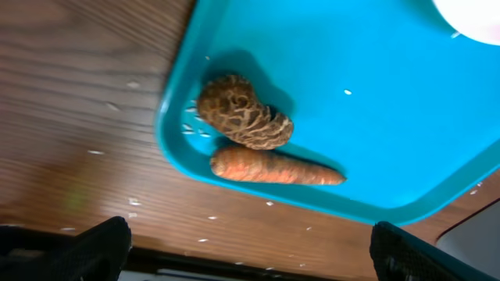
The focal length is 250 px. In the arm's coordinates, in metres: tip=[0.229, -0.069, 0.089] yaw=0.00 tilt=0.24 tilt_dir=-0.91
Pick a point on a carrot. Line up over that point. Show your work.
Carrot: at (242, 164)
Where the gripper would land: (231, 126)
Offset right in the image ≈ 0.006 m
Offset up in the image ≈ -0.036 m
Image right, in the arm's axes = (cos(yaw), sin(yaw)) = (cos(0.00), sin(0.00)) = (1.000, 0.000)
Image up, in the arm's axes = (-sin(yaw), cos(yaw)) = (0.000, 1.000)
Move = offset right · image right + offset up · image up = 0.006 · (1.000, 0.000) + (-0.036) · (0.000, 1.000) = (0.006, -0.036) m
Target = tip + move = (0.229, -0.069) + (0.006, -0.036) = (0.235, -0.105) m
Distance to move = √(0.006² + (-0.036)²) = 0.036 m
Already lined up (within 0.02 m)? 0.036 ≥ 0.02, so no
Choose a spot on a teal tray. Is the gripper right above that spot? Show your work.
Teal tray: at (405, 133)
Where the gripper would land: (231, 126)
Offset right in the image ≈ 0.148 m
Offset up in the image ≈ -0.040 m
Image right, in the arm's axes = (cos(yaw), sin(yaw)) = (cos(0.00), sin(0.00)) = (1.000, 0.000)
Image up, in the arm's axes = (-sin(yaw), cos(yaw)) = (0.000, 1.000)
Move = offset right · image right + offset up · image up = 0.148 · (1.000, 0.000) + (-0.040) · (0.000, 1.000) = (0.148, -0.040) m
Target = tip + move = (0.229, -0.069) + (0.148, -0.040) = (0.377, -0.109) m
Distance to move = √(0.148² + (-0.040)²) = 0.153 m
Lined up (within 0.02 m)? 0.153 ≥ 0.02, so no
